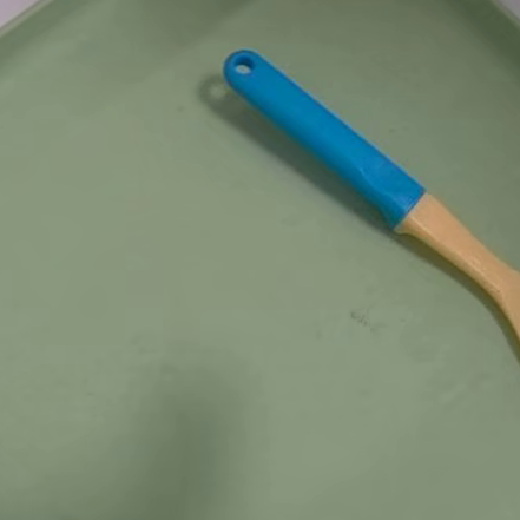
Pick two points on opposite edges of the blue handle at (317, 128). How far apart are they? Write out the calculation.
Physical size ~ 7.7 cm
Edge pixels: (232, 54), (410, 209)
Size in the image = sqrt((410 - 232)**2 + (209 - 54)**2) = 236 px
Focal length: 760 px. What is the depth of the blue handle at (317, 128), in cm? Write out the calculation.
Depth = focal length * physical size / size in the image = 760 * 7.7 / 236 = 24.8 cm
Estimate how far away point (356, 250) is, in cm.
25.3
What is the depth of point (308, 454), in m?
0.239
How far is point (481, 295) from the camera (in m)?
0.248
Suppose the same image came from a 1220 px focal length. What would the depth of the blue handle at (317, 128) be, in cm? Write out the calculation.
Depth = focal length * physical size / size in the image = 1220 * 7.7 / 236 = 39.8 cm
